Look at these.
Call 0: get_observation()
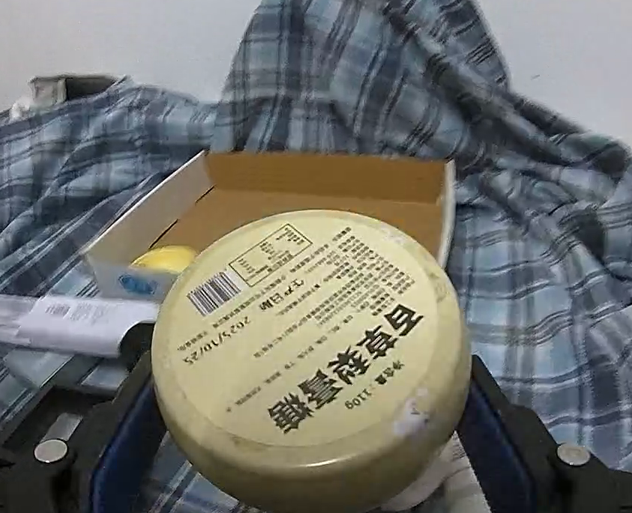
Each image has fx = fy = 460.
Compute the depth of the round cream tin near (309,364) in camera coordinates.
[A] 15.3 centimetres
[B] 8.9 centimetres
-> B
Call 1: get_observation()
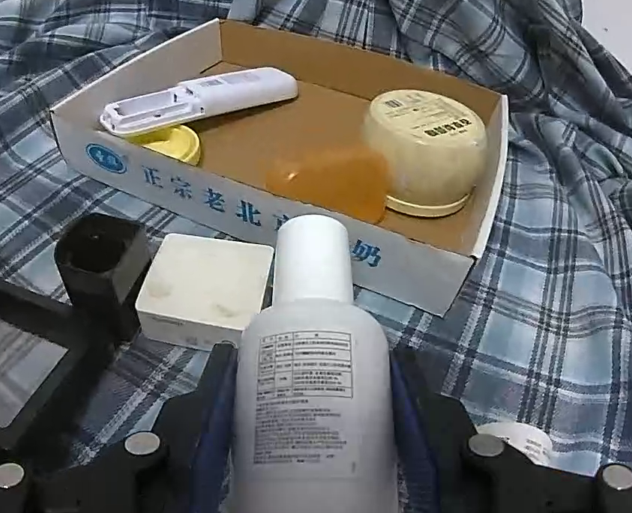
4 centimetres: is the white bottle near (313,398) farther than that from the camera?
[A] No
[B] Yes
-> B
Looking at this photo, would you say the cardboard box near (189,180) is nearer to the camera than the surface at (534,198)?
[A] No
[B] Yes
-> B
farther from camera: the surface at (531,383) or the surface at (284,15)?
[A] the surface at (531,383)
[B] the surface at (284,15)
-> B
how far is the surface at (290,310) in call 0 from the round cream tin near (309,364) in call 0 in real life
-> 1.4 centimetres.
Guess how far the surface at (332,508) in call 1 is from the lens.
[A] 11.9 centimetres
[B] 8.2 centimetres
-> B
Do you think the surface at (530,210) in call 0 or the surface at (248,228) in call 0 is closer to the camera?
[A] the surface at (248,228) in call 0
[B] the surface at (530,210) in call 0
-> A
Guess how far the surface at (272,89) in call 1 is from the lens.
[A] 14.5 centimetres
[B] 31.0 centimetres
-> B
